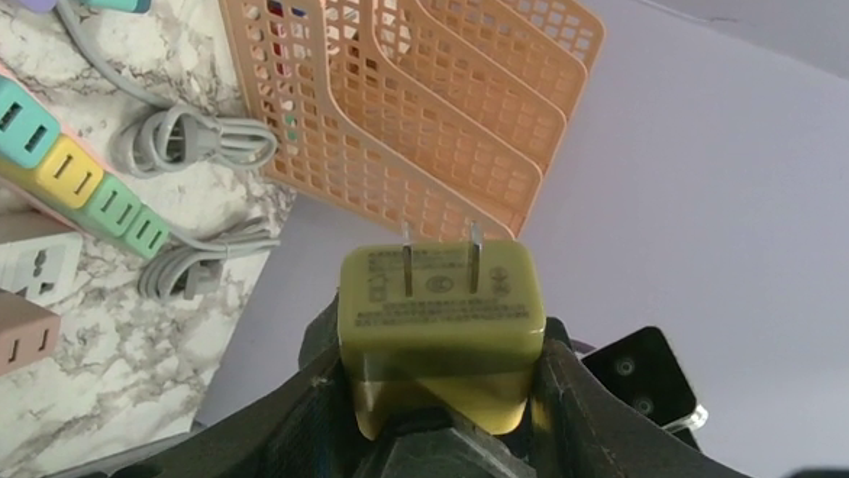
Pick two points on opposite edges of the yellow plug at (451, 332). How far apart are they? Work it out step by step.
True size ≈ 3.9 cm
Edge pixels: (340, 336), (544, 329)
Size in pixels = √((544 − 340)² + (336 − 329)²) = 204 px
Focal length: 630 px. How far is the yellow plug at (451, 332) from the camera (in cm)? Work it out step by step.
Depth = focal length × true size ÷ size in pixels = 630 × 3.9 ÷ 204 = 12.0 cm
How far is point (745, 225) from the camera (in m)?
0.797
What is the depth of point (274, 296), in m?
0.814
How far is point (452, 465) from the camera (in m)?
0.141
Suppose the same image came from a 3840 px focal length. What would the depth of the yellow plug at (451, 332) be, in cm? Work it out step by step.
Depth = focal length × true size ÷ size in pixels = 3840 × 3.9 ÷ 204 = 73.4 cm
